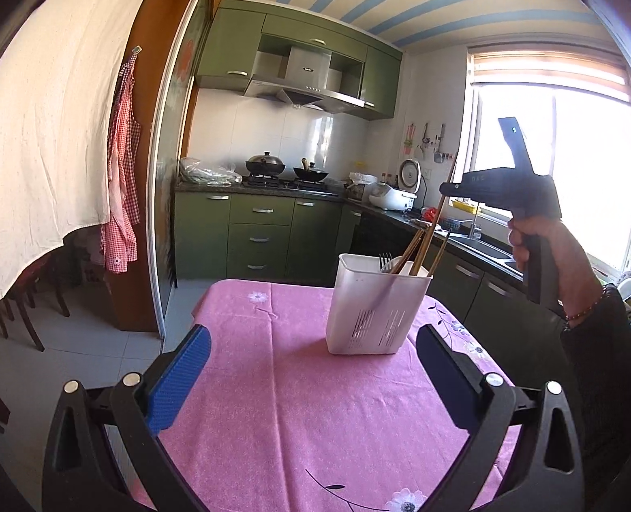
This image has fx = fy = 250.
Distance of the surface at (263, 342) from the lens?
386 millimeters
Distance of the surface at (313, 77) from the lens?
1670 millimeters
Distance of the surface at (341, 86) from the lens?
2002 millimeters
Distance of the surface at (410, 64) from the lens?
1735 millimeters
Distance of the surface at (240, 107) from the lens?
1821 millimeters
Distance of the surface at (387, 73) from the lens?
1777 millimeters
